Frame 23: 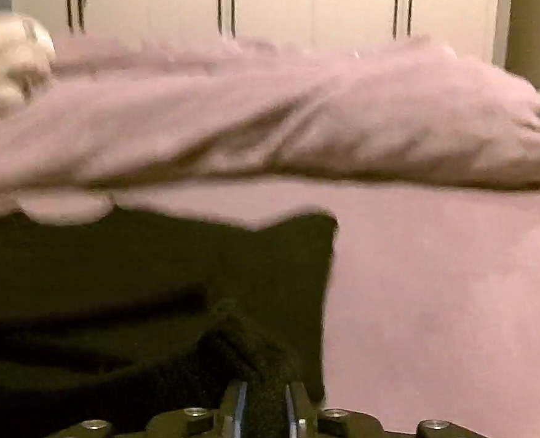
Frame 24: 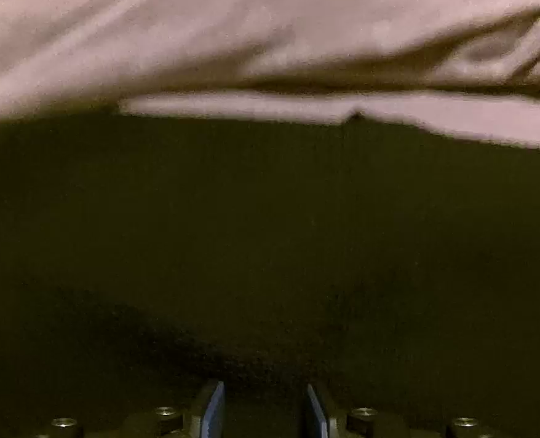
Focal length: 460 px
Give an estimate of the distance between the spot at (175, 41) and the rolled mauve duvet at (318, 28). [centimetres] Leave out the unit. 13.3
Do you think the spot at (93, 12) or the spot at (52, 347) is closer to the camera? spot at (52, 347)
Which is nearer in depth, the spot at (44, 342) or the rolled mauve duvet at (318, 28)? spot at (44, 342)
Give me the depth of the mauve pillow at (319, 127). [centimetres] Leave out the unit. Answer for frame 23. 59.2
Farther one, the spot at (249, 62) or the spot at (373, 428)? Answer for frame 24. spot at (249, 62)
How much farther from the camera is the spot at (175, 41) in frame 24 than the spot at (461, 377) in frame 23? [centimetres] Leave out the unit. 12.8
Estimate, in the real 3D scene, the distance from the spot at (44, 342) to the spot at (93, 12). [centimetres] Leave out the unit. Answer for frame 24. 38.1
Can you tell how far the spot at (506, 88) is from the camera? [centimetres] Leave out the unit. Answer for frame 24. 41.2
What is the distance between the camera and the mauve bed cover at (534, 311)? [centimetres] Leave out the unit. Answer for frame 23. 33.7
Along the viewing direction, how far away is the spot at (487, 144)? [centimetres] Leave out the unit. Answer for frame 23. 55.7
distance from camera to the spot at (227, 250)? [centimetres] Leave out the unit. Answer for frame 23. 39.0
